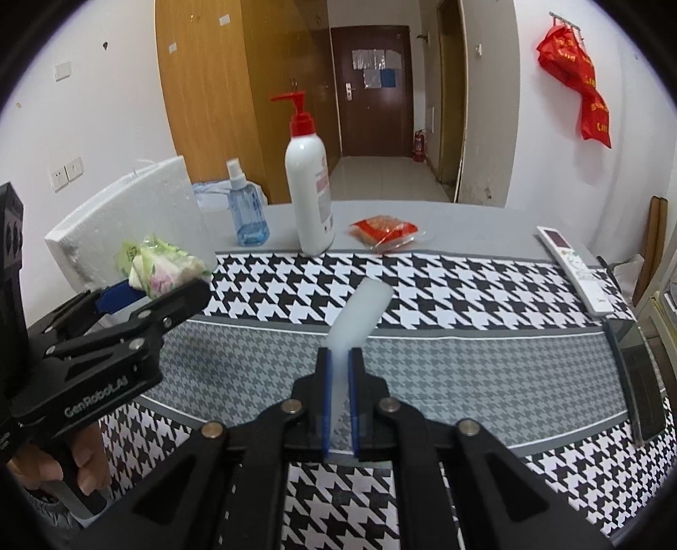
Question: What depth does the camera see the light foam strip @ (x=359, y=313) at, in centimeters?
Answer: 13.3

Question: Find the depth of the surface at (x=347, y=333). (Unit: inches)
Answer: 5.0

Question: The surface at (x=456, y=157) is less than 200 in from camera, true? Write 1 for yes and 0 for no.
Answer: 1

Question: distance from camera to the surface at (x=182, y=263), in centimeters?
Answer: 13.1

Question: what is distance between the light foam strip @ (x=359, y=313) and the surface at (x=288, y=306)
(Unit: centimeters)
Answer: 14.8

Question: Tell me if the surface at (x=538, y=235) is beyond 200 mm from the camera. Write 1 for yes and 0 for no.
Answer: 1

